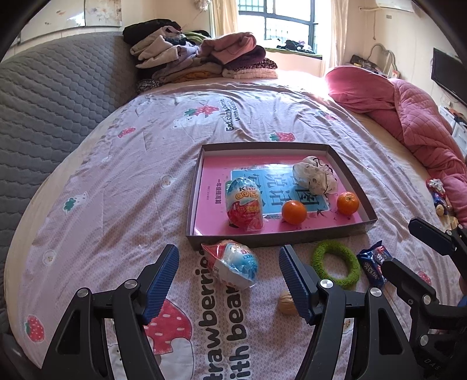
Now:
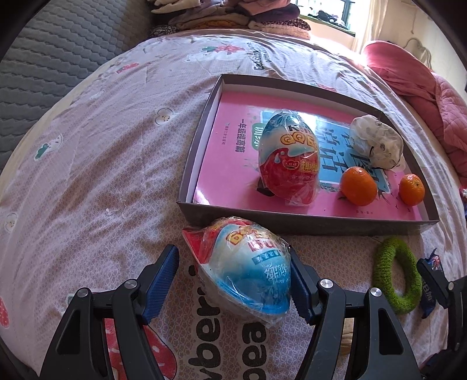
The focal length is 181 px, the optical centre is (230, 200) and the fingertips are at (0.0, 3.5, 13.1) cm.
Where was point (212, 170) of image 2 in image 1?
[202, 216]
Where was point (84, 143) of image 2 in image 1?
[109, 201]
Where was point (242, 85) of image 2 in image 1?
[217, 151]
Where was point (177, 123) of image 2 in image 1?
[177, 187]
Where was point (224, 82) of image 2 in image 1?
[204, 151]
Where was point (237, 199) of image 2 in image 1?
[218, 231]
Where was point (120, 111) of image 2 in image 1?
[132, 176]
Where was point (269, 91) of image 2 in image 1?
[237, 152]
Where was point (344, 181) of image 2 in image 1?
[282, 211]
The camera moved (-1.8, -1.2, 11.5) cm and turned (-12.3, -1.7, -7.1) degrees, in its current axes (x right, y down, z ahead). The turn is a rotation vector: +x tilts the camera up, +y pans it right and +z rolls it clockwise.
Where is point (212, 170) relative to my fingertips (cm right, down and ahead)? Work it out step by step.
Same point in image 1: (202, 216)
Lens distortion: small
With the camera's turn undone = (202, 216) rotated by (12.3, 1.7, 7.1) degrees = (208, 174)
Shift in x = 208 - 212 = -4 px, too small to triangulate
Depth ≈ 16.3 cm
Right of the camera = (x - centre x) * depth / focal length = (212 - 230) * 16.3 / 181 = -1.6 cm
Down from the camera = (y - centre y) * depth / focal length = (170 - 200) * 16.3 / 181 = -2.7 cm
From the fingertips = (right, down, depth) - fingertips = (-1.6, -2.7, 16.3) - (0.0, 3.5, 13.1) = (-1.6, -6.2, 3.2) cm
Is that point where the fingertips would close? no
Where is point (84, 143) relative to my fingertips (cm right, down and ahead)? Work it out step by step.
Same point in image 1: (109, 201)
Lens distortion: too large to triangulate
Depth ≈ 18.5 cm
Right of the camera ≈ -21.0 cm
Down from the camera ≈ -8.2 cm
From the fingertips = (right, down, depth) - fingertips = (-21.0, -8.2, 18.5) - (0.0, 3.5, 13.1) = (-21.0, -11.7, 5.4) cm
Is that point where the fingertips would close? no
